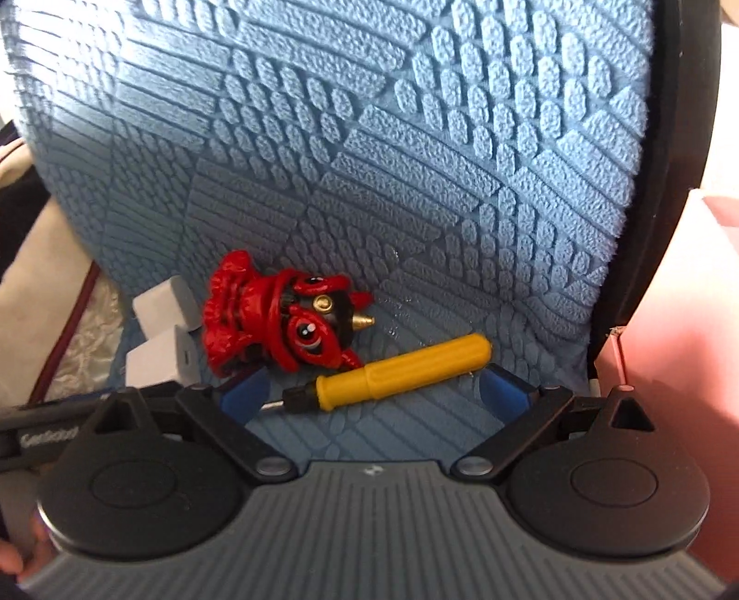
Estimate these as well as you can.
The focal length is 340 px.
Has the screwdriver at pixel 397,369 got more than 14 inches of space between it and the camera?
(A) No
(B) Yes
(A) No
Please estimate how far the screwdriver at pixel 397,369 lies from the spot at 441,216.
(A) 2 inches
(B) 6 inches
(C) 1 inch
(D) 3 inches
(D) 3 inches
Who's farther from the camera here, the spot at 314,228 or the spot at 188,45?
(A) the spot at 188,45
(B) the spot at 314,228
(B) the spot at 314,228
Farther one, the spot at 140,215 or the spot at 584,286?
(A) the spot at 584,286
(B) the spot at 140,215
(B) the spot at 140,215
